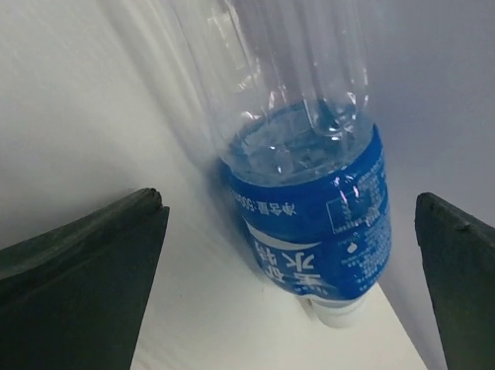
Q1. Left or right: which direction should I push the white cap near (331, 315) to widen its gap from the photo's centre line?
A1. right

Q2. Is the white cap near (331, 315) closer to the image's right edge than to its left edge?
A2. yes

